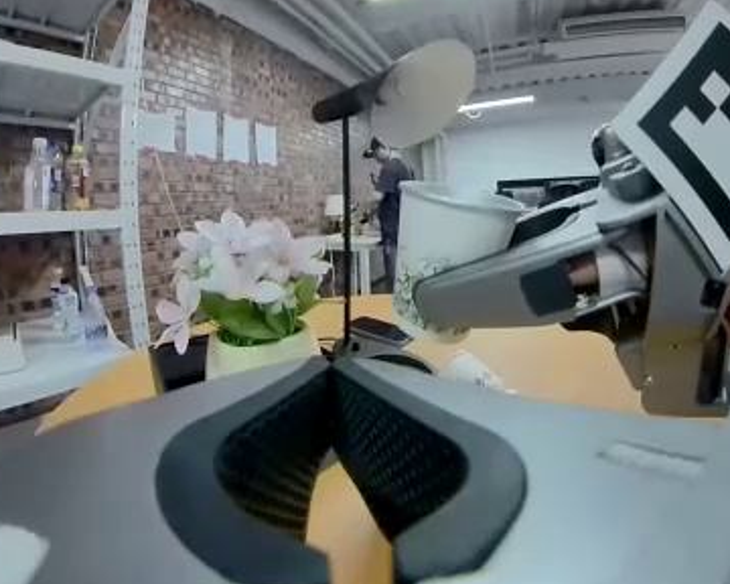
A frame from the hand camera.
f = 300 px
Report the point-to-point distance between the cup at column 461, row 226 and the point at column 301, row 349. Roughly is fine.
The distance is about 0.2 m.
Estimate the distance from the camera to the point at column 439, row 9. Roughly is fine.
It's roughly 1.8 m from the lens.
